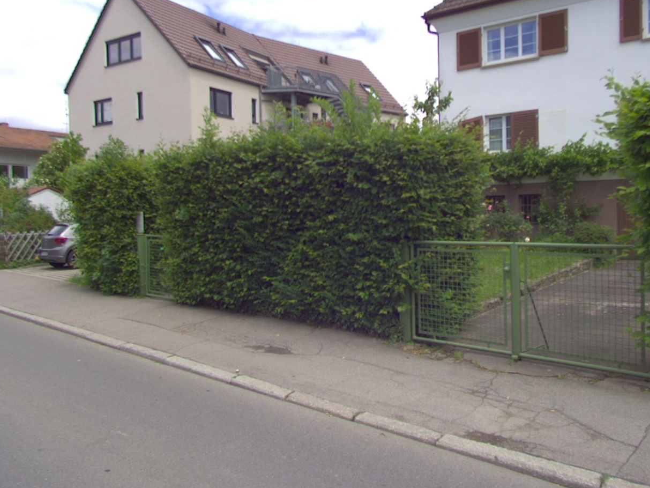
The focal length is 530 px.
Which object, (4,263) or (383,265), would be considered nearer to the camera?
(383,265)

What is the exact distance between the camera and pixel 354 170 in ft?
20.5

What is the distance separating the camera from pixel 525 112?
16491mm

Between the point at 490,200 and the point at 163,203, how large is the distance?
6.96 meters

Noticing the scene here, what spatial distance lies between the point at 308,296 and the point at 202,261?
233 cm

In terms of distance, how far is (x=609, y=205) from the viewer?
1531 cm

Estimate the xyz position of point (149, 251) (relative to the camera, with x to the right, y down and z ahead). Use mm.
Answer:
(-3445, 139, 10658)

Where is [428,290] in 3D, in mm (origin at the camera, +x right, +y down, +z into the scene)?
(1225, 529, 6258)

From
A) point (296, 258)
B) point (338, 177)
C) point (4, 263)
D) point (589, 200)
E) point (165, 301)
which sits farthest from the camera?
point (4, 263)

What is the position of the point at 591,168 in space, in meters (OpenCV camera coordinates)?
(7.74, -2.12, 15.15)

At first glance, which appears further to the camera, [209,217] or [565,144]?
[565,144]

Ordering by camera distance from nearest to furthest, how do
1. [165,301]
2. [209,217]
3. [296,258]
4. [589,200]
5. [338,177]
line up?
[338,177] → [296,258] → [209,217] → [165,301] → [589,200]

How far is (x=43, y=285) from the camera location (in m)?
13.2

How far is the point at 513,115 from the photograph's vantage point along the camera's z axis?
16687 millimetres

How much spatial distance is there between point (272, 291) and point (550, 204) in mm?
11305

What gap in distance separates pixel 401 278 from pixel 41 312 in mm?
6699

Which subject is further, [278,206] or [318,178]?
[278,206]

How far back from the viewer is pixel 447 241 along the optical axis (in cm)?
650

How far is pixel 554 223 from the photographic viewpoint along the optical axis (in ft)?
51.7

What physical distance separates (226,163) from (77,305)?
447 centimetres

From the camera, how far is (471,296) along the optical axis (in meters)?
5.89

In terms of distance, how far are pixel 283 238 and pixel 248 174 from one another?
3.38 ft

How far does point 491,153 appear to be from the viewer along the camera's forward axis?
681 cm
